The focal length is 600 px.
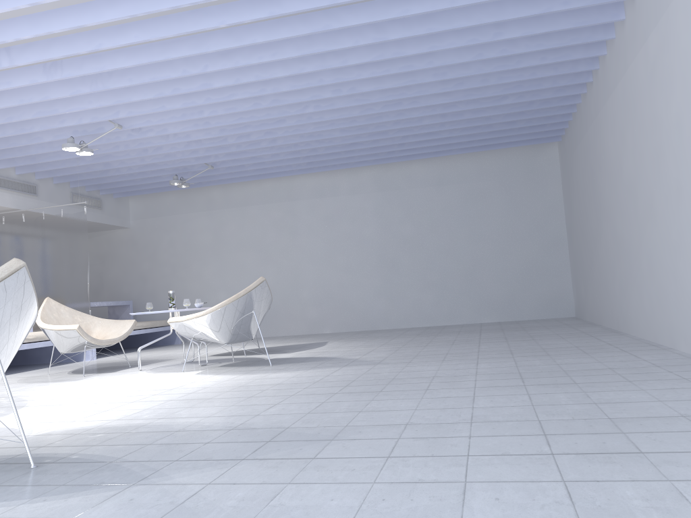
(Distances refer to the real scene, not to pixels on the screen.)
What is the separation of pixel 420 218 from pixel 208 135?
3632mm

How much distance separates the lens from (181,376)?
4.79 m

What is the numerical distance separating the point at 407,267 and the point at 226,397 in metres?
5.93

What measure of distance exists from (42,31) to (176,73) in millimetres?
1129

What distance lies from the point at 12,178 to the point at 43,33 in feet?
14.3

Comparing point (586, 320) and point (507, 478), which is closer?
point (507, 478)

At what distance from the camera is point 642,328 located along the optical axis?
191 inches

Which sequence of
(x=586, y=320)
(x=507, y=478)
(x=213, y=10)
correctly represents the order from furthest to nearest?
(x=586, y=320)
(x=213, y=10)
(x=507, y=478)

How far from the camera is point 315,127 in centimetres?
687

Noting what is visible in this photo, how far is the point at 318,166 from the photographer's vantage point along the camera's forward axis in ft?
29.7

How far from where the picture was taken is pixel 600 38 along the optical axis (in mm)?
4881

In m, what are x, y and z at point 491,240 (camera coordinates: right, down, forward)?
(2.16, -0.27, 8.85)

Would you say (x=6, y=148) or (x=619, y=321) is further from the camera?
(x=6, y=148)

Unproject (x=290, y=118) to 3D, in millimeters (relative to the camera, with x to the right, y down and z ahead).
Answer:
(-604, -1546, 6575)

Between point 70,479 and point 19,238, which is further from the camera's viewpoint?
point 19,238

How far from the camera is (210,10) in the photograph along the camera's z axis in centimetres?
415

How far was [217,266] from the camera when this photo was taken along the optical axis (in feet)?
32.2

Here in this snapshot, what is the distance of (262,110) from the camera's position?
6.28 meters

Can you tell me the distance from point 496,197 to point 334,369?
529cm

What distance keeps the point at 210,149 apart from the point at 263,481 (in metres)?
6.31

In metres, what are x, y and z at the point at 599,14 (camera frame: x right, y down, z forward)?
(1.94, -1.86, 4.56)

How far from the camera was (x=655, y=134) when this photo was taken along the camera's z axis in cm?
405

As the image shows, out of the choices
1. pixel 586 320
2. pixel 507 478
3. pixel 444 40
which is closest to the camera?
pixel 507 478
